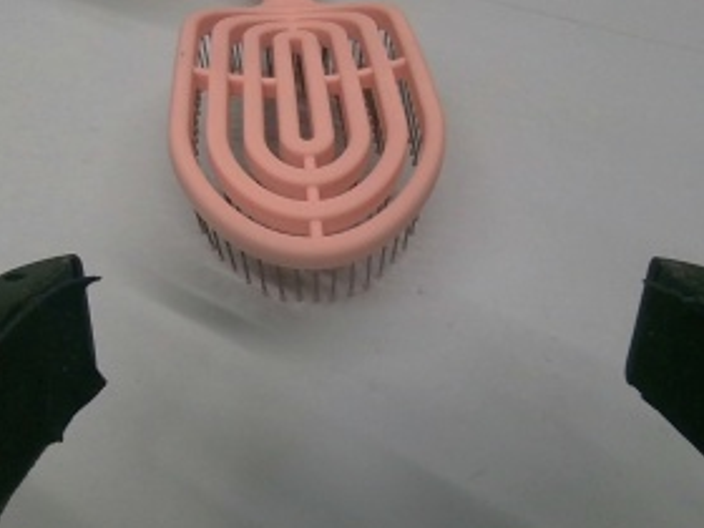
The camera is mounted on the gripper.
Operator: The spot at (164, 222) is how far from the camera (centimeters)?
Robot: 16.4 centimeters
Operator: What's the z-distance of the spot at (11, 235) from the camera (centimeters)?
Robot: 15.7 centimeters
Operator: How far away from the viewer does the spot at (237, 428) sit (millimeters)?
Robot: 127 millimeters
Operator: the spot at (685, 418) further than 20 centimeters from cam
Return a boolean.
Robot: false
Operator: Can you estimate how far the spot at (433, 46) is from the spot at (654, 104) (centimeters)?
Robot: 8.9 centimeters
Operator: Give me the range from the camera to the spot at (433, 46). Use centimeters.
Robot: 23.4 centimeters
